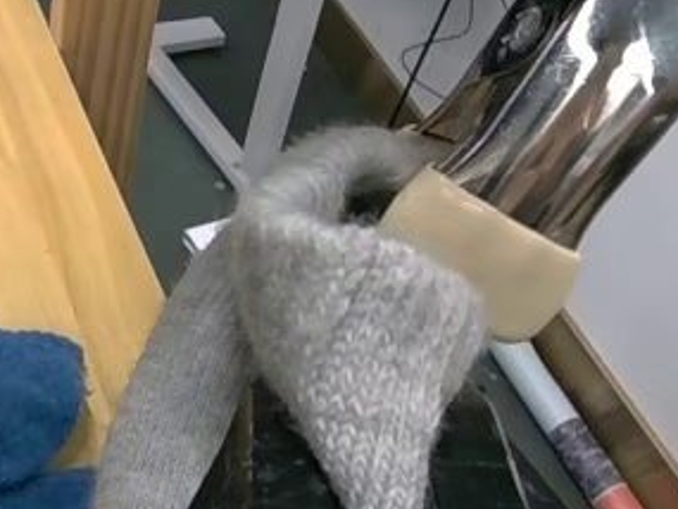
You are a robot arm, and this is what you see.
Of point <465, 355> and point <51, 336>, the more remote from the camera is point <51, 336>.
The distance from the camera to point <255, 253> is 79 millimeters.
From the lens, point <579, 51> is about 87 millimeters away.
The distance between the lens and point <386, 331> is 72 millimeters.
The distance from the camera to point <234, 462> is 72 millimeters.
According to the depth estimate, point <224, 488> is 69 millimeters from the camera.
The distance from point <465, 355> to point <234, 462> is 20 millimeters.
